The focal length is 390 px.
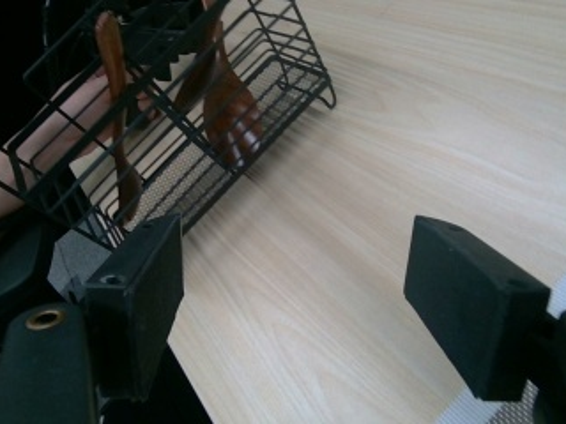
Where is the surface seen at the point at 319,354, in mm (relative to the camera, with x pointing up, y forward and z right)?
(-82, 224, 21)

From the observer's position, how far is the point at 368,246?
9.62 inches

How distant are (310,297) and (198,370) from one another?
0.294 ft

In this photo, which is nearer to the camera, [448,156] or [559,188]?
[559,188]

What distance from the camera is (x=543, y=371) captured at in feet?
0.22

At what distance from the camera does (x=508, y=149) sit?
23.6 cm

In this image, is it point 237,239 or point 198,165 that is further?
point 198,165

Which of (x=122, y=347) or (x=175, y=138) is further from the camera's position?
(x=175, y=138)

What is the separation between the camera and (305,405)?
21.4cm

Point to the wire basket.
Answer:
(175,115)

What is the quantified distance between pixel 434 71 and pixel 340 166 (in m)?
0.10

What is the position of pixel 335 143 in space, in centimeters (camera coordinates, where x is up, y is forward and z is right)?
(5.2, 29.8, 3.9)

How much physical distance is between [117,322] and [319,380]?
0.578 feet

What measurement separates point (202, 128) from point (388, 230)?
146 millimetres

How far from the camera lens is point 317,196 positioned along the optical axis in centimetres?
28.0

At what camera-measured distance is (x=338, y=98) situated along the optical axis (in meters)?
0.32

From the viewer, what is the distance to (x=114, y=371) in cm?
6.8

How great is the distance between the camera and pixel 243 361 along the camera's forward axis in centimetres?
24.2
